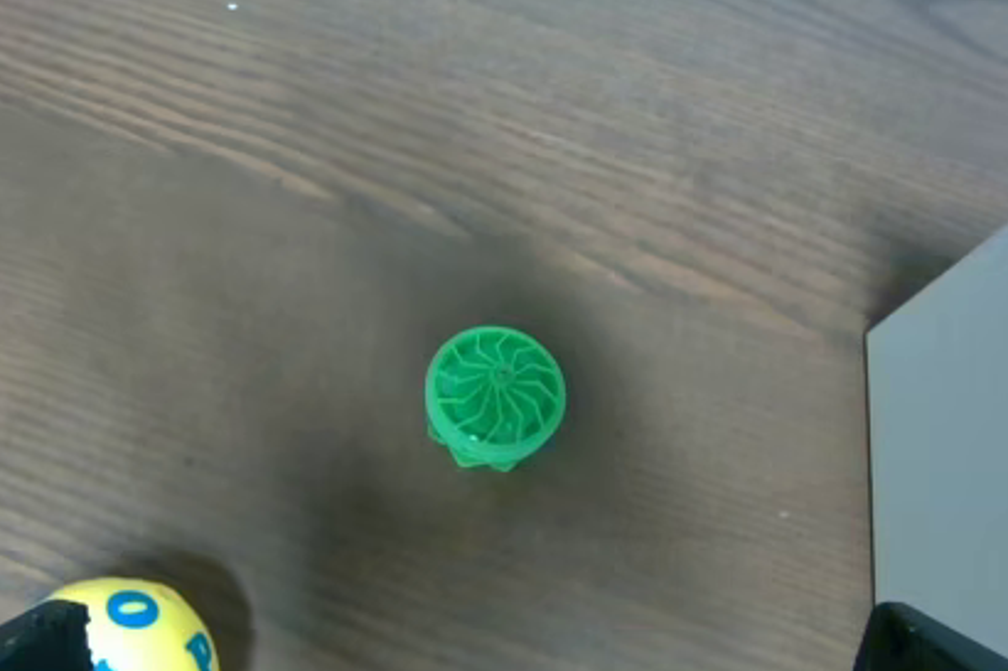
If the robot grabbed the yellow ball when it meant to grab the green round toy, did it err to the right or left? left
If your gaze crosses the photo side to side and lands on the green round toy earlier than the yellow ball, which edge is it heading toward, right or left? left
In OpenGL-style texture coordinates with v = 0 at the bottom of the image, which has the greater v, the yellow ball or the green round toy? the green round toy
